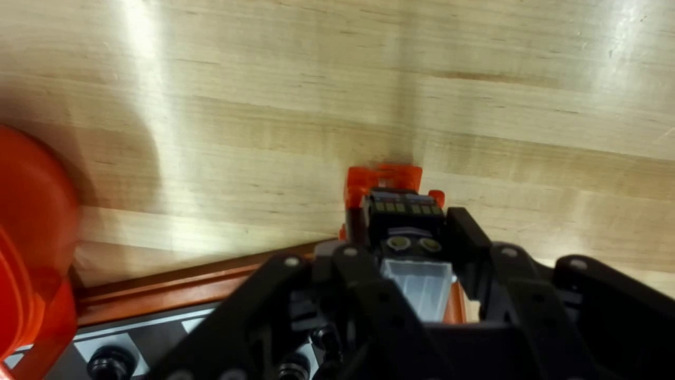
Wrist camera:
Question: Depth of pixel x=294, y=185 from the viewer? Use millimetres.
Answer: Pixel x=294, y=185 sits about 239 millimetres away.

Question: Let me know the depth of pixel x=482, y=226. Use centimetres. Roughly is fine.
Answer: 25 centimetres from the camera.

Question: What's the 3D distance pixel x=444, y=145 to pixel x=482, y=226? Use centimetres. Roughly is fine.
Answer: Around 6 centimetres, point to point.

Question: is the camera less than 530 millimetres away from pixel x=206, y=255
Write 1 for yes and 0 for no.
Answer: 1

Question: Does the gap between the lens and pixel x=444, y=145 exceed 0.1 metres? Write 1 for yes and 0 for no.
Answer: 1

